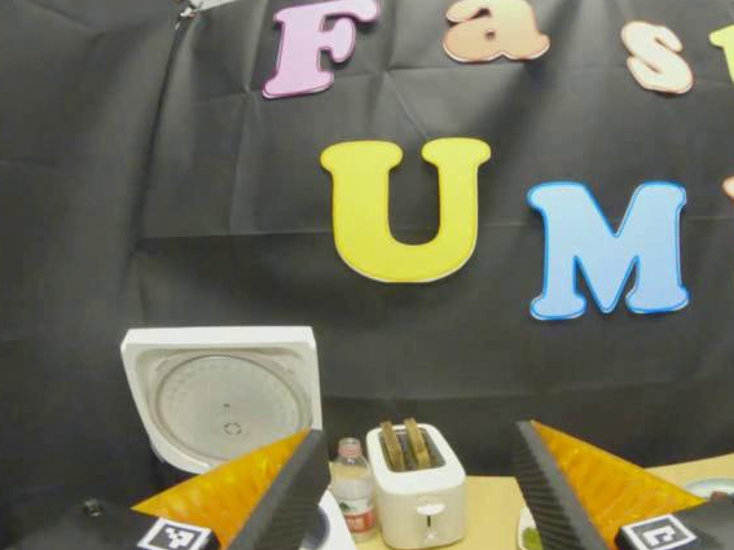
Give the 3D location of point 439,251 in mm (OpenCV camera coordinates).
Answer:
(147, -53, 829)

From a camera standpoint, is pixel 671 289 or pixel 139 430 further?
pixel 139 430

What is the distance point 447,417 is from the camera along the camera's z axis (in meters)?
0.838

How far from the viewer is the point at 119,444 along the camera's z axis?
0.833 m

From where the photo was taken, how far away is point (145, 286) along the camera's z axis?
97.9cm

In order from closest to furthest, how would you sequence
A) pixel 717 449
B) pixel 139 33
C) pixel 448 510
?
pixel 448 510 → pixel 717 449 → pixel 139 33

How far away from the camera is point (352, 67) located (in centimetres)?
89.3

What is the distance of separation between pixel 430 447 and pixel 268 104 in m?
0.942

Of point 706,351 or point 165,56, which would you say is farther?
point 165,56

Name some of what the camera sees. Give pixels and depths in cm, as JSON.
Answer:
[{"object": "toaster", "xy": [418, 485], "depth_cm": 52.6}, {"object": "bottle", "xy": [356, 485], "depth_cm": 56.8}]

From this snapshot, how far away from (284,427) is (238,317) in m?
0.447

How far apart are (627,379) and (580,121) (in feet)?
2.088

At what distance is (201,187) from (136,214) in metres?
0.212

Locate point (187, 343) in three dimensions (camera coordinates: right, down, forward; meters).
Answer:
(-0.223, 0.097, 0.470)

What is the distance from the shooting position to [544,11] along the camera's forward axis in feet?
2.472

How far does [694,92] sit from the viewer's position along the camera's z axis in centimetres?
63.4

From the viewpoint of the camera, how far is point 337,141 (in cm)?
89.4

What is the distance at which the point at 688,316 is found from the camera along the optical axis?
2.143 feet
